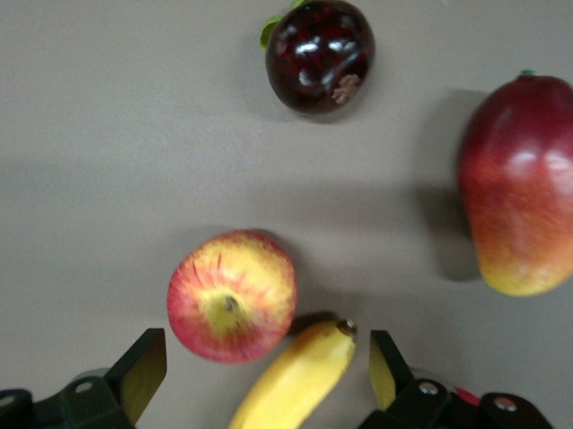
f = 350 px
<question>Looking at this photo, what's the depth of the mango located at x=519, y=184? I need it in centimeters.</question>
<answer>Around 17.4cm.</answer>
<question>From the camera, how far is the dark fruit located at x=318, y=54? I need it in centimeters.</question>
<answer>Its depth is about 17.8cm.</answer>
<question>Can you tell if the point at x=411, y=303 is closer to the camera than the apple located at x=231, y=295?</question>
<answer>Nope.</answer>
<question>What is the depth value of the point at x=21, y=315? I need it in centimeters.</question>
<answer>26.0cm, roughly.</answer>
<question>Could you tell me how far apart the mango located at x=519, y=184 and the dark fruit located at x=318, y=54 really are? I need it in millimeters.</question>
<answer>Approximately 122mm.</answer>
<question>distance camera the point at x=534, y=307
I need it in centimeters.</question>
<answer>Roughly 23.2cm from the viewpoint.</answer>
